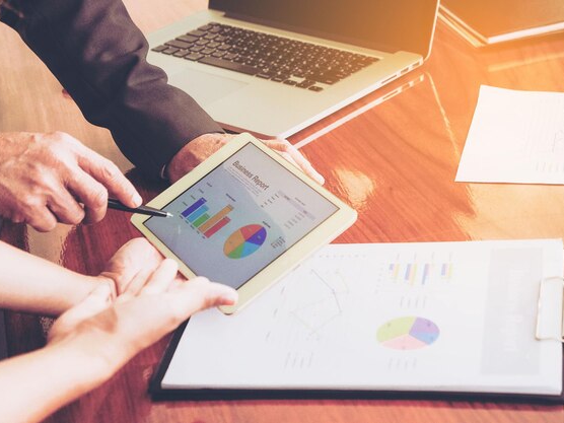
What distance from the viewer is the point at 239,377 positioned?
61 cm

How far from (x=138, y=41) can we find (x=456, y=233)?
0.56 m

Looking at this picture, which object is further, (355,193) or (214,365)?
(355,193)

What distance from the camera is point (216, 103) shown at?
104 centimetres

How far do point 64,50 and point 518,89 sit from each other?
0.65 m

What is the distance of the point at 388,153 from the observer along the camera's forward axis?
3.00 ft

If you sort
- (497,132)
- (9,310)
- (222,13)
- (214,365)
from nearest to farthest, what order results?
(214,365), (9,310), (497,132), (222,13)

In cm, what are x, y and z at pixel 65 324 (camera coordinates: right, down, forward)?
(-19, 10, 62)

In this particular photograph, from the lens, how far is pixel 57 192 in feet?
2.52

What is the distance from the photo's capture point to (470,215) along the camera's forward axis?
78 cm

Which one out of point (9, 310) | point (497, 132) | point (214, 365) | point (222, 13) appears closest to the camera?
point (214, 365)

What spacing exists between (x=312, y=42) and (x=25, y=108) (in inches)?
18.6

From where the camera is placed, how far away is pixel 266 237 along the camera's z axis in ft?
2.34

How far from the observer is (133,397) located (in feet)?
2.06

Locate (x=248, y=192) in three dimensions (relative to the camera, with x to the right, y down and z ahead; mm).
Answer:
(-37, -21, 766)

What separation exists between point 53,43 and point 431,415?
748mm

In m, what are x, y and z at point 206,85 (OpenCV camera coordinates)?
(-0.12, -0.20, 1.10)

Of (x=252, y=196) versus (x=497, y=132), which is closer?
(x=252, y=196)

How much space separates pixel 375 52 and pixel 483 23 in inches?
7.0

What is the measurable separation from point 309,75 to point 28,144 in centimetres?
44

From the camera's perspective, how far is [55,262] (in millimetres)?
813

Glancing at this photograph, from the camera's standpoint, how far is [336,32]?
3.84 feet

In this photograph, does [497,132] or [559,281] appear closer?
[559,281]
